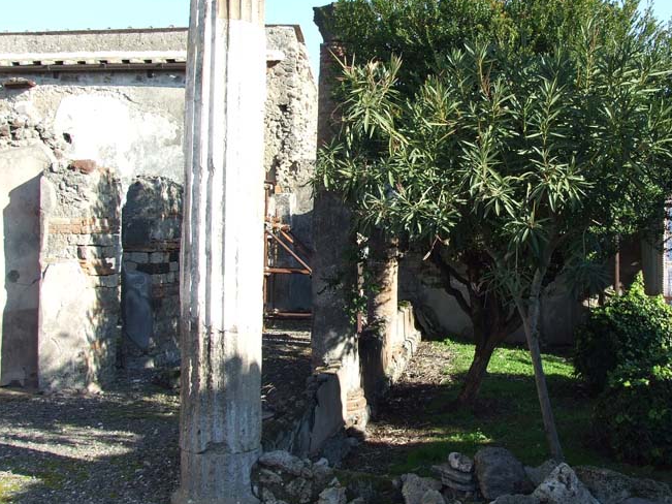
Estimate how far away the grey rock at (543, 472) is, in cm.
515.6
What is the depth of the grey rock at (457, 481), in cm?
512.5
